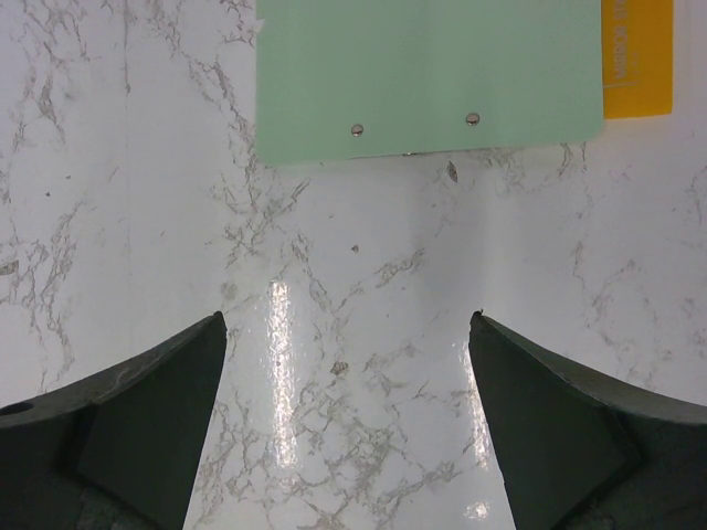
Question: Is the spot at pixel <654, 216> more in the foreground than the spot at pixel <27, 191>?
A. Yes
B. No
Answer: A

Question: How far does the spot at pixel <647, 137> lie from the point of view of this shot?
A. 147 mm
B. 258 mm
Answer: B

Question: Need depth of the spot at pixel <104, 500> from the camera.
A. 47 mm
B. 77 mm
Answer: B

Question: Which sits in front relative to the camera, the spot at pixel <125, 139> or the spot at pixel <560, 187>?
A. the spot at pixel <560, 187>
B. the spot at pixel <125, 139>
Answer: A

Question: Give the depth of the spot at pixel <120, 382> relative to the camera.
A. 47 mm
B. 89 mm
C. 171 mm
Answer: B

